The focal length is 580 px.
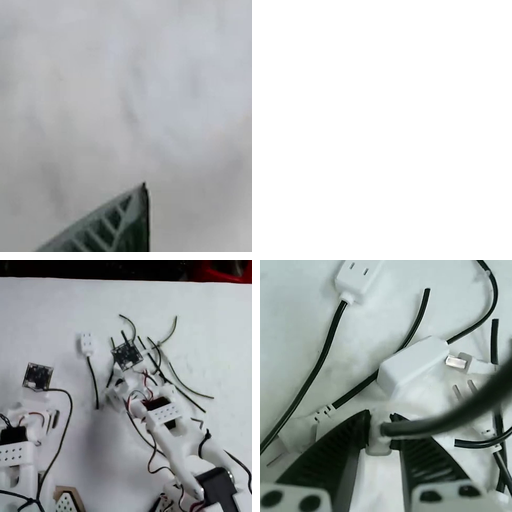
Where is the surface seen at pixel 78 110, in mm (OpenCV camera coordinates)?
(-12, -4, 150)

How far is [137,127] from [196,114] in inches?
0.60

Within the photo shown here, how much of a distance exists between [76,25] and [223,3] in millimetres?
38

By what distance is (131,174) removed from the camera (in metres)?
0.146

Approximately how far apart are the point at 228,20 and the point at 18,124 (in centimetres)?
6.0

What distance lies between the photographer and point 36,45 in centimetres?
15.3

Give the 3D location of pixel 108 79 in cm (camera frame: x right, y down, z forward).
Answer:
(-0.5, -1.2, 14.8)

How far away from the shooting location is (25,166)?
0.500 ft

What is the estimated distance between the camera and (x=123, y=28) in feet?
0.484

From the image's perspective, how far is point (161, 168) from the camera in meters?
0.144

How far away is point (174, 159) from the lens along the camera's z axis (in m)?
0.143

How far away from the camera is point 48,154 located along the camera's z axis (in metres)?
0.151

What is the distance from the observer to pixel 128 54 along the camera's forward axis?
147 mm

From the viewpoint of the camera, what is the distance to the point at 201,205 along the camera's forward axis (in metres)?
0.141

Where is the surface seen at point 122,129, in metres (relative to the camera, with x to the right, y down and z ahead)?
(-0.001, 0.001, 0.147)

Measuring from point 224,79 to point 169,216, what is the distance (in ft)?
0.118

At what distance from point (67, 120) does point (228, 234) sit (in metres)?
0.049

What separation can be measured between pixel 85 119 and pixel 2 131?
0.074 feet
